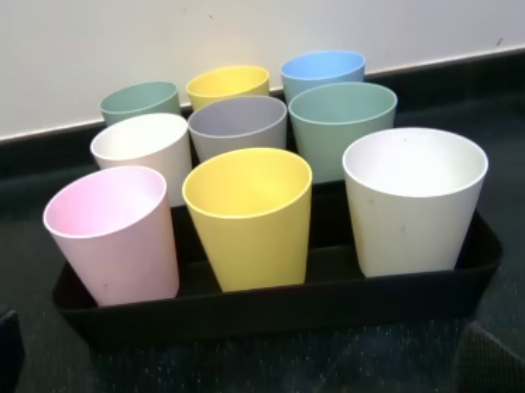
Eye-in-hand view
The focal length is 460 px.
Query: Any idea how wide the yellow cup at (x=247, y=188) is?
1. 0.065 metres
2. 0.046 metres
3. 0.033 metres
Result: 1
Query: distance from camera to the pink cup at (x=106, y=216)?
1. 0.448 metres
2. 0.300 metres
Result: 2
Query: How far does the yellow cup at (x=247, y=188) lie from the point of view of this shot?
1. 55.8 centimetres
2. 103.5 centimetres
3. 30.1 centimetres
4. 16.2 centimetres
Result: 3
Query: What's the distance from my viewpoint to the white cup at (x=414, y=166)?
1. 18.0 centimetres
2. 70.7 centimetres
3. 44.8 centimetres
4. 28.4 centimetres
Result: 4
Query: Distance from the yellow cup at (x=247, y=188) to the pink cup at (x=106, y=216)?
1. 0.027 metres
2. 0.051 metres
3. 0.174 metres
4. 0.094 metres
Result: 4
